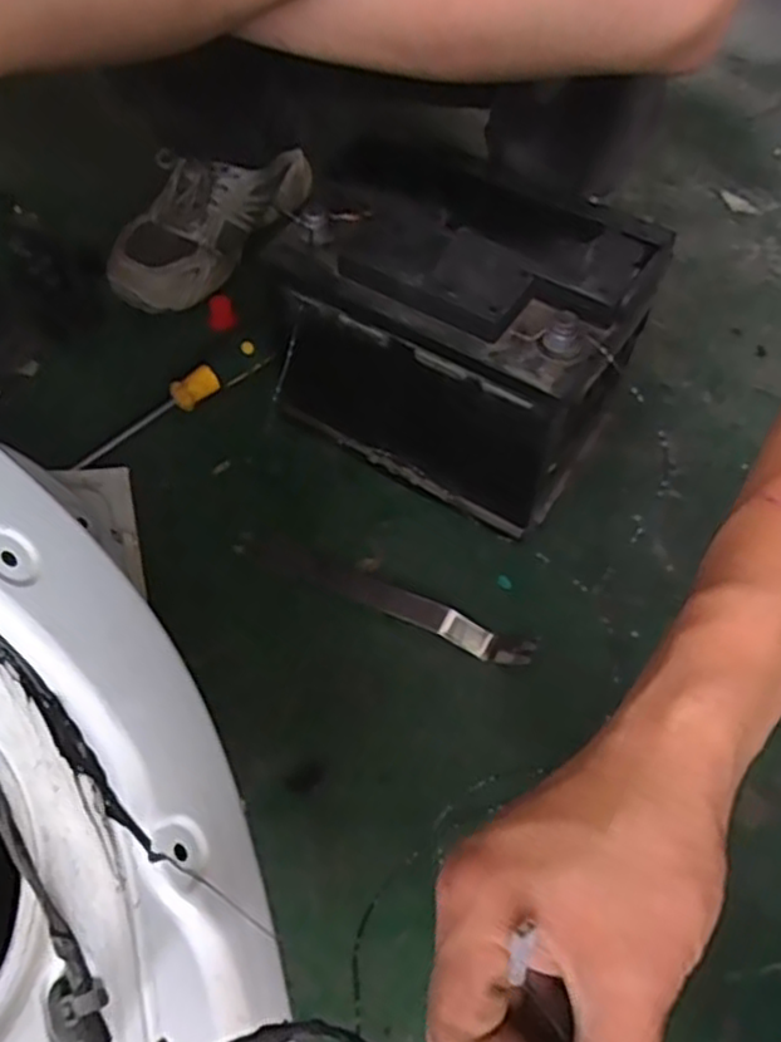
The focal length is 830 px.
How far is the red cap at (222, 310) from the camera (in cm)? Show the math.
Edges: (222, 293), (222, 332)
Real size: about 3.6 cm
Apparent size = 332 - 293 = 39 px
Distance = focal length * real size / apparent size = 830 * 3.6 / 39 = 76.6 cm
